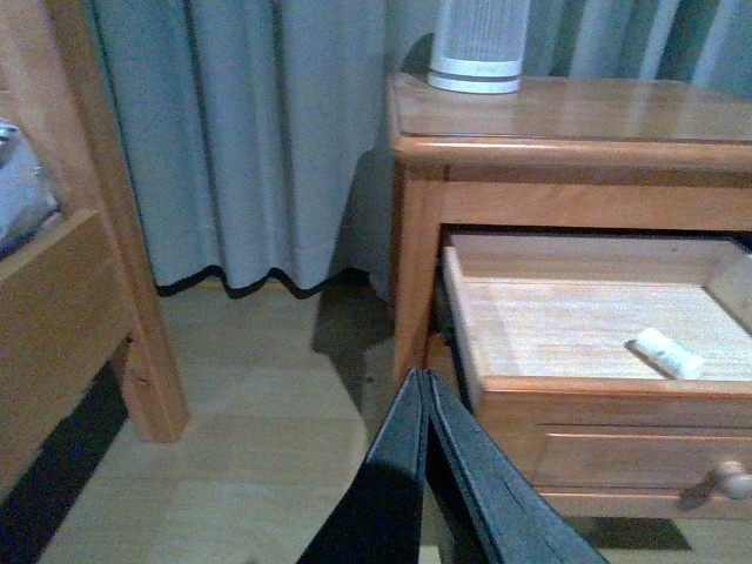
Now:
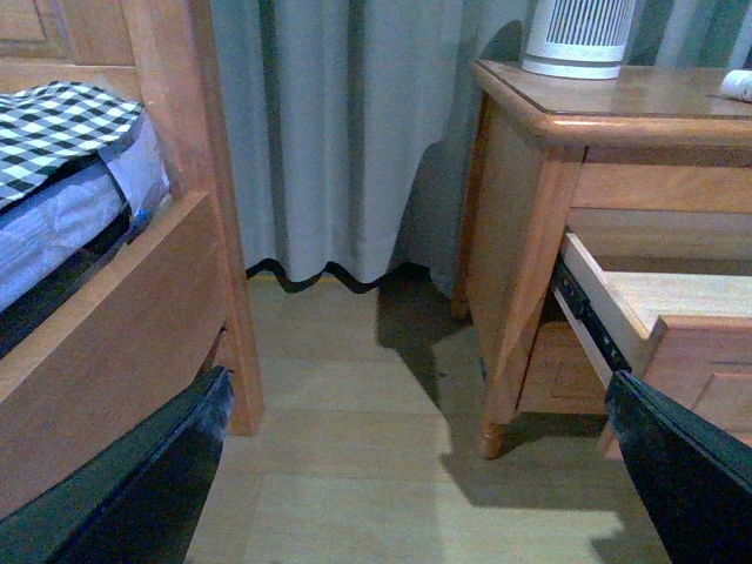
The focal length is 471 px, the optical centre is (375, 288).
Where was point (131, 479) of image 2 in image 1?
on the gripper
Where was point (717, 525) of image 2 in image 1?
on the gripper
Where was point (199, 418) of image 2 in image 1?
on the gripper
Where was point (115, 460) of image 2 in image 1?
on the gripper
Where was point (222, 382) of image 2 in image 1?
on the gripper
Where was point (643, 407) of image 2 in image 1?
on the gripper
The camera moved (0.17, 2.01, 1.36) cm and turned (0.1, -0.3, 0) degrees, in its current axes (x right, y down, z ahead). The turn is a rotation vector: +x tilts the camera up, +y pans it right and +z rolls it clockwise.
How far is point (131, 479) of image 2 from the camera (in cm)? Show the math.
In image 1: it moves with the camera, so can't triangulate
Depth: about 6.7 cm
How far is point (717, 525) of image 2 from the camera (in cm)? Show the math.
In image 1: it moves with the camera, so can't triangulate
Depth: about 7.3 cm
